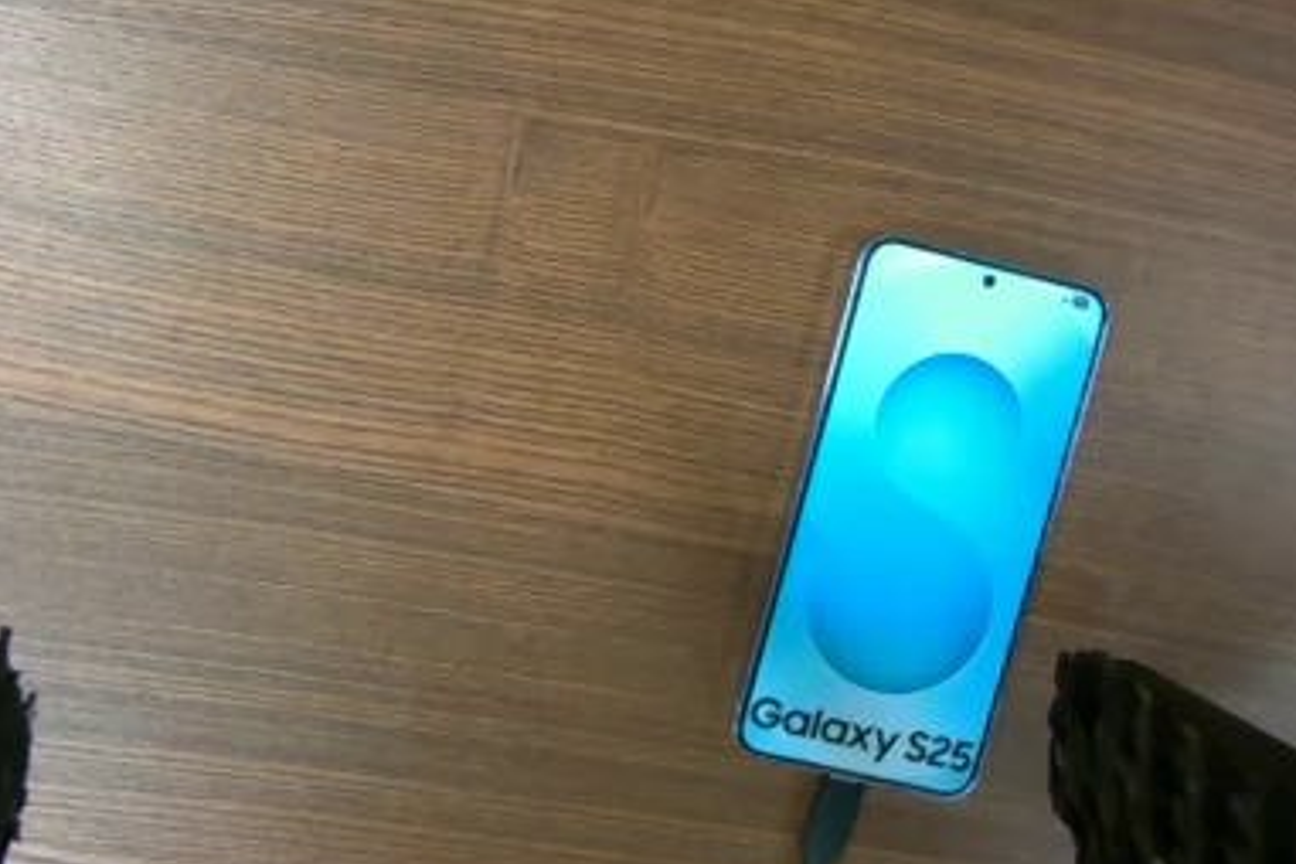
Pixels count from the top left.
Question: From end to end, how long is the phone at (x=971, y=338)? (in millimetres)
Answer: around 145 millimetres

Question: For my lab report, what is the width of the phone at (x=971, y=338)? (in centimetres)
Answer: around 6.9 centimetres

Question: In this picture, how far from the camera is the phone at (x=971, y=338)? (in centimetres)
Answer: around 29.7 centimetres

